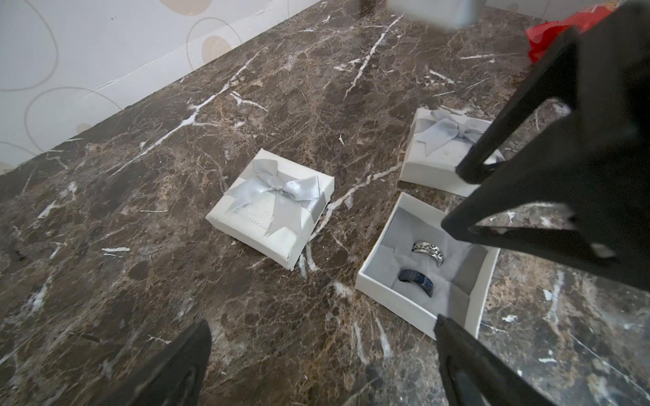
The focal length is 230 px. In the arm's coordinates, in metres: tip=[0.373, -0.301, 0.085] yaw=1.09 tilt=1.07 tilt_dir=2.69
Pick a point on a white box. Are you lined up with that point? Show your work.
White box: at (398, 303)
Where the gripper would land if lowered straight down: (328, 345)
Offset right in the image: about 0.046 m
Offset up in the image: about 0.020 m
Image right, in the arm's axes = (cos(yaw), sin(yaw)) = (cos(1.09), sin(1.09)) = (0.462, 0.887)
Image up, in the arm's axes = (-sin(yaw), cos(yaw)) = (-0.887, 0.462)
Move = offset right * image right + offset up * image up = 0.046 * (0.462, 0.887) + 0.020 * (-0.887, 0.462) = (0.004, 0.050) m
Target = tip + move = (0.373, -0.301) + (0.004, 0.050) = (0.377, -0.251) m
Length of the move = sqrt(0.004^2 + 0.050^2) = 0.050 m
Lined up (within 0.02 m)? 0.050 >= 0.02, so no
